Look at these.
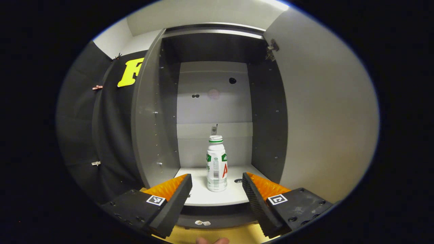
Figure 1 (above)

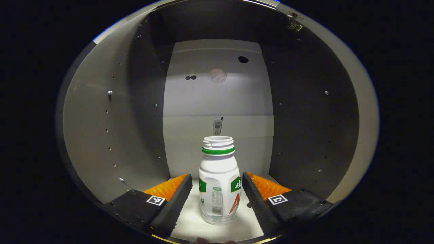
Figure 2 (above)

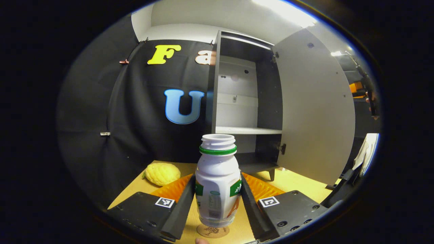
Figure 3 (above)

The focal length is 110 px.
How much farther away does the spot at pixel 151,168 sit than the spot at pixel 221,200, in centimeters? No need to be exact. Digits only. 34
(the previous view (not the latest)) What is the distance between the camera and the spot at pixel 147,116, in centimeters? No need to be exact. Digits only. 23
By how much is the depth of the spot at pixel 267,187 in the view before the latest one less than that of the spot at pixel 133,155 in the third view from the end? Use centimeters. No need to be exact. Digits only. 49
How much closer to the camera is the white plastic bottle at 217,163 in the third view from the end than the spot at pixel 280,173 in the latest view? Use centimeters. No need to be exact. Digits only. 30
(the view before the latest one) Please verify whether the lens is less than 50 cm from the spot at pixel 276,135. Yes.
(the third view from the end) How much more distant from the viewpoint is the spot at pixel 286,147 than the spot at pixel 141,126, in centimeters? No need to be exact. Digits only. 5
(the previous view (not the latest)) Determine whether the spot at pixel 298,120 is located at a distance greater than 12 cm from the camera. Yes.
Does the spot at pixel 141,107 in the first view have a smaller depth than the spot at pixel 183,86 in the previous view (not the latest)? Yes.
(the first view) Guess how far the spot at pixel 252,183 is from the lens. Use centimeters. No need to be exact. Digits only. 11
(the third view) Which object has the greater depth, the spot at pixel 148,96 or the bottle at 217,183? spot at pixel 148,96
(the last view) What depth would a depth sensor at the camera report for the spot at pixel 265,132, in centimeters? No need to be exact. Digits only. 44
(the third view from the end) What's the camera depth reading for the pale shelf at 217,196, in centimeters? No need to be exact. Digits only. 26
